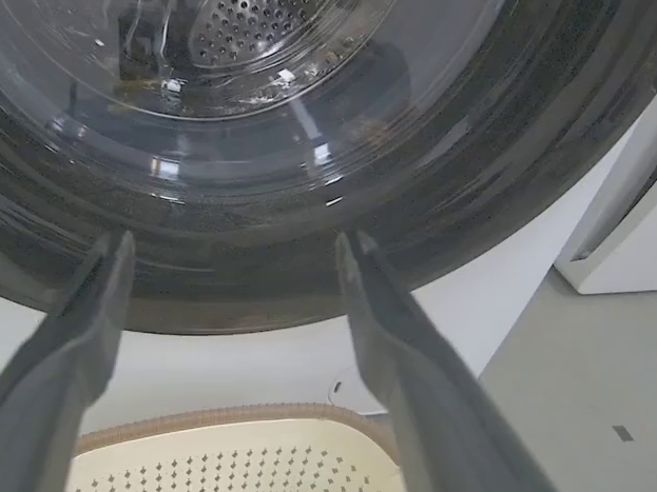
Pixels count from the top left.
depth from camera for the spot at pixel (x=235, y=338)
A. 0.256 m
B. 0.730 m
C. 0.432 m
C.
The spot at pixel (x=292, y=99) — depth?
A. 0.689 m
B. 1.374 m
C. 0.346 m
C.
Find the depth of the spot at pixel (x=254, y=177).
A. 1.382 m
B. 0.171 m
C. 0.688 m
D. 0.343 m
D.
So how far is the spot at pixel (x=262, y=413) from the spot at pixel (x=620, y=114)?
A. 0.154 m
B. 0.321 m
B.
